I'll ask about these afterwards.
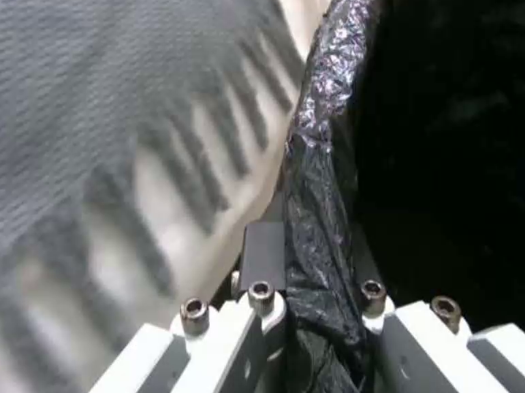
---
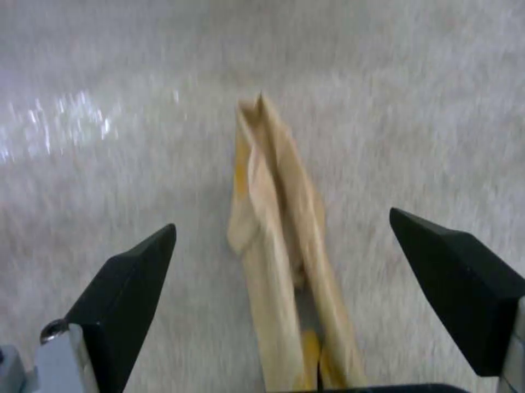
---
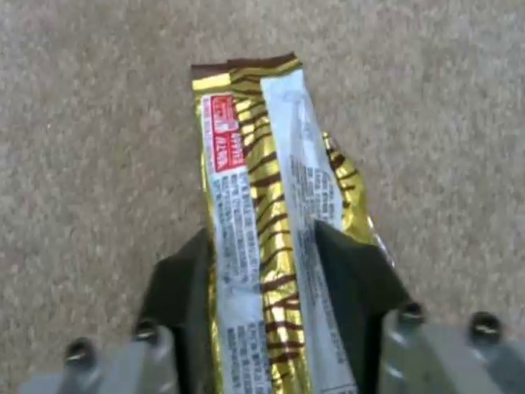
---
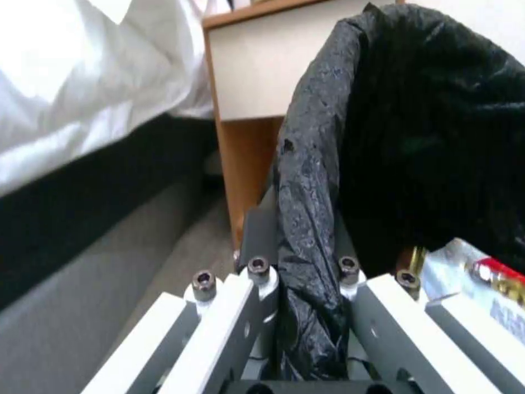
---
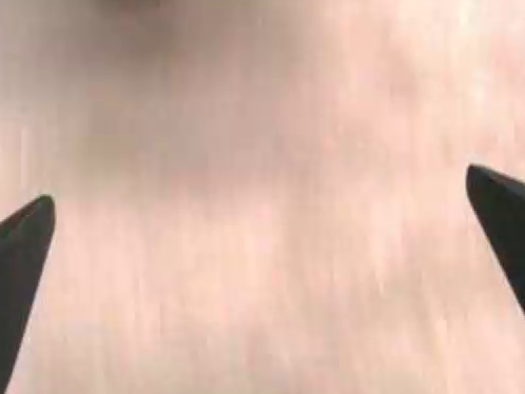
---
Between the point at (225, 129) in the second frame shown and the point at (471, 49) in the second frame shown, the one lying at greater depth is the point at (471, 49) in the second frame shown.
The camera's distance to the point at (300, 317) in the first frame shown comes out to 9 centimetres.
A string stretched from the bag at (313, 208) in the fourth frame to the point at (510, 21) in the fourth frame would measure 82 centimetres.
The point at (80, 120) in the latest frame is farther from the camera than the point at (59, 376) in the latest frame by 8 centimetres.
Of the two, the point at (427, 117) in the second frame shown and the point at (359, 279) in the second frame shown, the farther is the point at (427, 117) in the second frame shown.
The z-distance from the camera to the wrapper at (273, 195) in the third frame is 13 centimetres.
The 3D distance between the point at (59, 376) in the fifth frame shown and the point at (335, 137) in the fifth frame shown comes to 24 centimetres.
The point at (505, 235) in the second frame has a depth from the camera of 23 centimetres.
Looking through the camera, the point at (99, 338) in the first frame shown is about 23 centimetres away.
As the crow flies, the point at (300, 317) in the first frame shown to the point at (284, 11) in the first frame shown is 43 centimetres.
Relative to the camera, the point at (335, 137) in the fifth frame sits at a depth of 42 centimetres.
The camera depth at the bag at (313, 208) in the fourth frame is 10 centimetres.
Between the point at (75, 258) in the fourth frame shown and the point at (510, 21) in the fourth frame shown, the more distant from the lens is the point at (510, 21) in the fourth frame shown.
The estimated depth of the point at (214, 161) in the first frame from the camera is 32 centimetres.
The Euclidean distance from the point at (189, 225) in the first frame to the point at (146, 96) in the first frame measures 9 centimetres.
